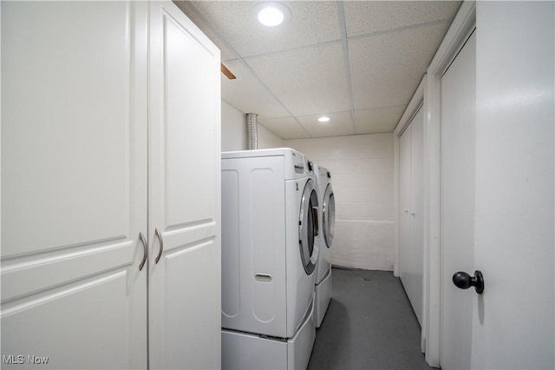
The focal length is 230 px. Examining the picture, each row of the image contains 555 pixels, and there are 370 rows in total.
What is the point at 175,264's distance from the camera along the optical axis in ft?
3.18

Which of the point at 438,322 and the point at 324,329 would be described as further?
the point at 324,329

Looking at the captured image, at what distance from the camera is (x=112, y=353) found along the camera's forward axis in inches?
28.1

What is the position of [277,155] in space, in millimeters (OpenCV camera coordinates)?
(-3, -194, 1466)

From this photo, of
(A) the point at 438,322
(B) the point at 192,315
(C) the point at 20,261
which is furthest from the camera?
(A) the point at 438,322

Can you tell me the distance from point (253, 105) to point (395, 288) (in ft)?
10.1

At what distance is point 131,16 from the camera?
772 millimetres

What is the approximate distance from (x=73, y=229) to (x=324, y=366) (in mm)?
1972

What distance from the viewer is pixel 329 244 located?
2625mm

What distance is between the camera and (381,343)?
80.3 inches

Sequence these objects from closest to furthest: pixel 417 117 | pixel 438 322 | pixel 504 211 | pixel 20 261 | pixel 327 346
1. pixel 20 261
2. pixel 504 211
3. pixel 438 322
4. pixel 327 346
5. pixel 417 117

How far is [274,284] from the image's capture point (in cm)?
147

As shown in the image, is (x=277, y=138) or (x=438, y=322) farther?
(x=277, y=138)

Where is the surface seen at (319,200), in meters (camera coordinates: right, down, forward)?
(0.42, 0.15, 2.27)

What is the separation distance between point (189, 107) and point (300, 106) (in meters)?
1.78

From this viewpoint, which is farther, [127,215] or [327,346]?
[327,346]

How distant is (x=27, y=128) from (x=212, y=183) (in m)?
0.74

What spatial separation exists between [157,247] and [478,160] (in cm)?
122

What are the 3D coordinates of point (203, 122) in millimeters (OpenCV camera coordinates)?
(-377, -320, 1147)

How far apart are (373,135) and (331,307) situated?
9.19 ft

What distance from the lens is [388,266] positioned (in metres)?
3.76

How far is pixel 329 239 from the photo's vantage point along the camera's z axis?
2672mm

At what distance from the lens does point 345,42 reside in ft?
4.79
